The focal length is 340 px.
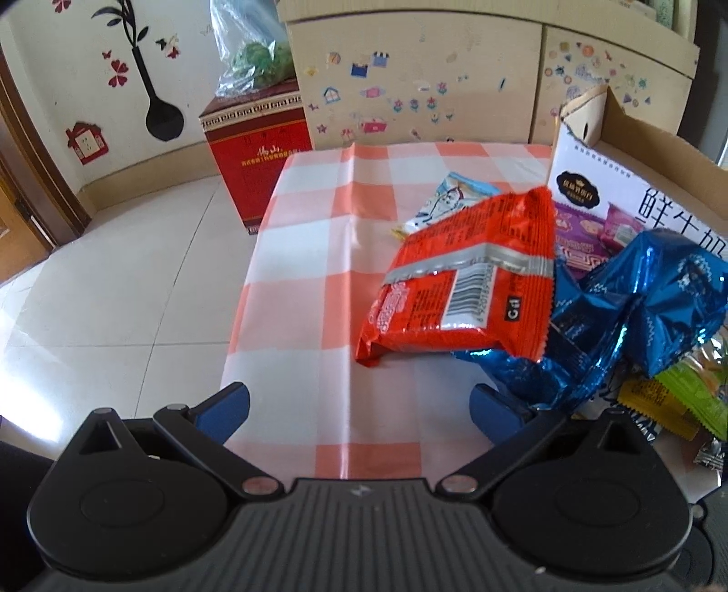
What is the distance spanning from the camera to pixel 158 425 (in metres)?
0.078

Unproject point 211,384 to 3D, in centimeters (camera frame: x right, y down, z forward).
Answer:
(-24.3, 13.0, 50.9)

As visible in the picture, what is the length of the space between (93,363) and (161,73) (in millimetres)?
746

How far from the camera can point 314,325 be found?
0.677 ft

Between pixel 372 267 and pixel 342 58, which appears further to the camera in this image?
pixel 342 58

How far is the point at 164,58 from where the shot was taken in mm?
591

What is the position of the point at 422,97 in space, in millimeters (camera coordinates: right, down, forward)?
(68, -225, 314)

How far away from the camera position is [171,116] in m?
0.737

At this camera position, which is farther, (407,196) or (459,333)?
(407,196)

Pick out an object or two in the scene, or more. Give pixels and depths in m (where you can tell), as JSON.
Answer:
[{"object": "checked tablecloth", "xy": [318, 254], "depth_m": 0.241}, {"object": "cardboard box", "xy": [637, 150]}]

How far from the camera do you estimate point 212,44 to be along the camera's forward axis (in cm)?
59.0

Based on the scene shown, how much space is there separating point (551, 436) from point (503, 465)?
22 millimetres

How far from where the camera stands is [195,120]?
2.501ft

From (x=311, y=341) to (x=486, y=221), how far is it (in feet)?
0.389

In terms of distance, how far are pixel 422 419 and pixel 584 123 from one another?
31.7 cm

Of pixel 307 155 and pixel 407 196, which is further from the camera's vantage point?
pixel 307 155

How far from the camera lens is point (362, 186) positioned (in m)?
0.289

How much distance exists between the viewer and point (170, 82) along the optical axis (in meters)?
0.652
